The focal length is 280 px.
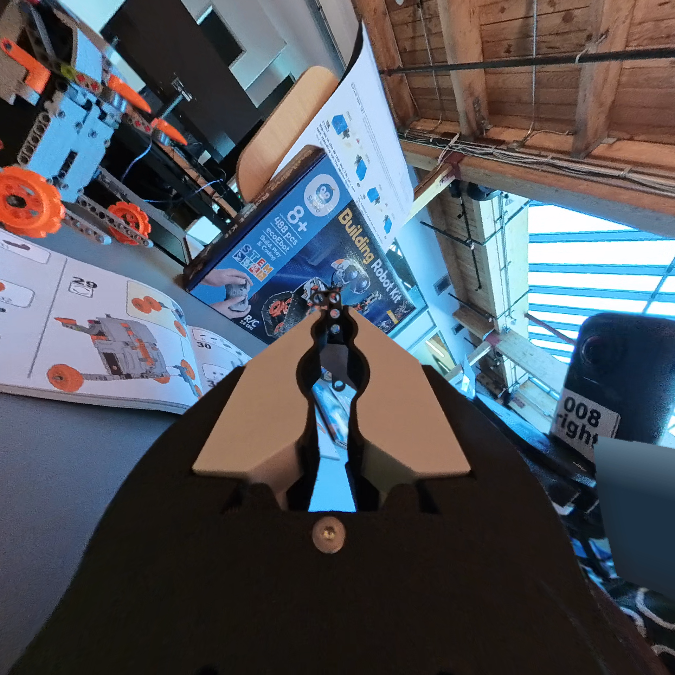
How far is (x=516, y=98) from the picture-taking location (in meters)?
2.797

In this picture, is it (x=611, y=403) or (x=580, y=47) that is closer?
(x=611, y=403)

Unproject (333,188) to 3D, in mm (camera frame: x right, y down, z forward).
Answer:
(-4, -177, 337)

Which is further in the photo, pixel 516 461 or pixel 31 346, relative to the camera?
pixel 31 346

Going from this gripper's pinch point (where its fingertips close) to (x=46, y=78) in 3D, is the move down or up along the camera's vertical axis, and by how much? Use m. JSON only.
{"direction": "up", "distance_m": 0.152}

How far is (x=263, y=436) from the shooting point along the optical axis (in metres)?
0.072

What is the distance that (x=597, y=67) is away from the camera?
6.344 ft

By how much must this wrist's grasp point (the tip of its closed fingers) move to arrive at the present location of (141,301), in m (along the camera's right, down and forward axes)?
(-0.145, -0.013, 0.058)

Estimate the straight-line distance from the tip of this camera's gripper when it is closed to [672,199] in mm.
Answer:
3101

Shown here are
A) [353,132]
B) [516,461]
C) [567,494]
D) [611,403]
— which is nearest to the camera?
[516,461]

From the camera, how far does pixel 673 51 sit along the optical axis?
4.899 feet

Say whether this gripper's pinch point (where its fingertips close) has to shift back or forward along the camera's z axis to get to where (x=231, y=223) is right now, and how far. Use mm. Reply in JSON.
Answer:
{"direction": "forward", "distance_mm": 194}

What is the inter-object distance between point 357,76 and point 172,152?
1157mm

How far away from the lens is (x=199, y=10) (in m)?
2.976

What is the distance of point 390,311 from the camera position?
0.509 metres

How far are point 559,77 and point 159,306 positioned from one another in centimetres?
364.9

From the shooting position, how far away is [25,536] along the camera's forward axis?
0.090 metres

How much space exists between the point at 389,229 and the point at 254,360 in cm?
57.3

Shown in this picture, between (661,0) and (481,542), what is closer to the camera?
(481,542)

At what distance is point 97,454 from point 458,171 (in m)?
4.058

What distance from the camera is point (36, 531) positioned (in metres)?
0.093

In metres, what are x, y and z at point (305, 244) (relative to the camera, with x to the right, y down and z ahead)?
(-0.041, -0.119, 0.361)

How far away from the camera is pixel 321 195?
335 mm

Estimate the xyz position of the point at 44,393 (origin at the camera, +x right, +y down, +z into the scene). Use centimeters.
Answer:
(-12.6, 2.4, 12.2)

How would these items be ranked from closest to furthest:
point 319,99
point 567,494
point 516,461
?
point 516,461, point 567,494, point 319,99

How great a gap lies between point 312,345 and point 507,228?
5.491 meters

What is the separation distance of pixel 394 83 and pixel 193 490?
16.549 ft
